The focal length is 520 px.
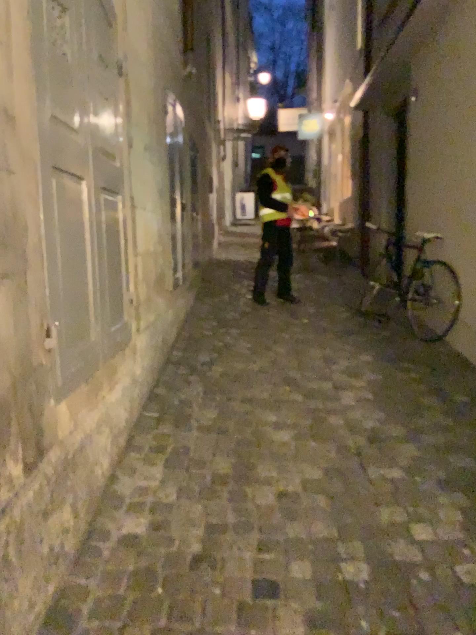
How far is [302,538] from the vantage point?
193 cm

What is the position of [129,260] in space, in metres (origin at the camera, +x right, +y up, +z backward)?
(-0.61, 0.28, -2.93)

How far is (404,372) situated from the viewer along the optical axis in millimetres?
3600

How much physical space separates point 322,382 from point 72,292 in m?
2.04

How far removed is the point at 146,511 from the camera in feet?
6.74

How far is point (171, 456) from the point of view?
2484 millimetres

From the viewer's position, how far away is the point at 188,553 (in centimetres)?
183

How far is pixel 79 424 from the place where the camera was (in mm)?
1956

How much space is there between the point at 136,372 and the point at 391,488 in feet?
4.86

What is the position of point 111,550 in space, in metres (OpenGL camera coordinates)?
(-0.44, -0.84, -1.83)

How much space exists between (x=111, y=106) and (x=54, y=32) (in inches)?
29.6

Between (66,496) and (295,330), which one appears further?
(295,330)

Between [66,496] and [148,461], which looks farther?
[148,461]

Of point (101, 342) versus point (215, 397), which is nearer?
point (101, 342)

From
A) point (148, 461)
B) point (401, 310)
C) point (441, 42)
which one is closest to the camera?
point (148, 461)

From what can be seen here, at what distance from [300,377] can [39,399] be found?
228 centimetres

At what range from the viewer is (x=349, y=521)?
2.04m

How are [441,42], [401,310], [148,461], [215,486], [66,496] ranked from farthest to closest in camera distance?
[401,310], [441,42], [148,461], [215,486], [66,496]

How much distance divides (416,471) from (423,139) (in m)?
3.13

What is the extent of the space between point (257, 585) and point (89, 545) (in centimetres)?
61

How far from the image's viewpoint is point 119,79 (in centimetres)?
262

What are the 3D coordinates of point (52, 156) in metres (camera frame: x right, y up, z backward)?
(-0.60, 0.50, -1.70)

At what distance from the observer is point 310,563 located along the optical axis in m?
1.81
